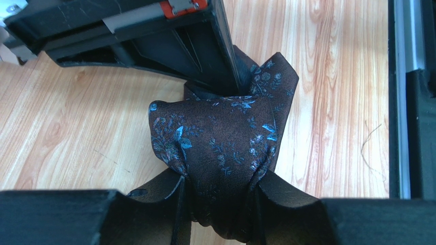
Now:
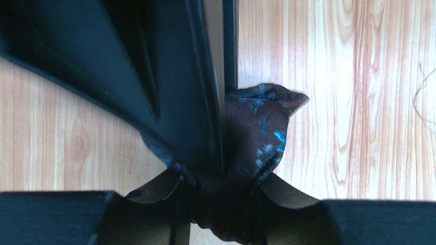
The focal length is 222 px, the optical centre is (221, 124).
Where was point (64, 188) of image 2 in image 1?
[22, 171]
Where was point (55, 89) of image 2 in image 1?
[53, 79]
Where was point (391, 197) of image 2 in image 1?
hidden
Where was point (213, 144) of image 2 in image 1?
moved
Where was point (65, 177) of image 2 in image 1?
[28, 159]
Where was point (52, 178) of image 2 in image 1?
[14, 158]
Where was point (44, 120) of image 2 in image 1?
[31, 103]
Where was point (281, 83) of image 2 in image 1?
hidden
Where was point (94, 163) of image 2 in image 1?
[62, 151]
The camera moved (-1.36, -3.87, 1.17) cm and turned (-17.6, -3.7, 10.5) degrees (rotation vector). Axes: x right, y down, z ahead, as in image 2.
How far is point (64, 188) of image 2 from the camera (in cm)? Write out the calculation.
Same point in image 1: (22, 171)
Lens distortion: small
Corrected for the turn = (22, 171) rotated by (17.6, 3.7, -10.5) degrees = (58, 133)
Shift in y = 133 - 188 = -55 px
Pixels from centre = 133 - 124 = 9 px
Depth = (focal length * move down - pixels from centre * move ahead) / shift = (222 * (-3.87) - 9 * 1.17) / (-55) = (-859.14 - 10.53) / (-55) = -869.67 / (-55) = 15.8 cm
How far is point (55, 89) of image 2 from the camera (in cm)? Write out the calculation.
Same point in image 1: (53, 79)
Lens distortion: small
Corrected for the turn = (53, 79) rotated by (17.6, 3.7, -10.5) degrees = (49, 39)
Shift in y = 39 - 89 = -50 px
Pixels from centre = 39 - 124 = -85 px
Depth = (focal length * move down - pixels from centre * move ahead) / shift = (222 * (-3.87) - (-85) * 1.17) / (-50) = (-859.14 - (-99.45)) / (-50) = -759.69 / (-50) = 15.2 cm
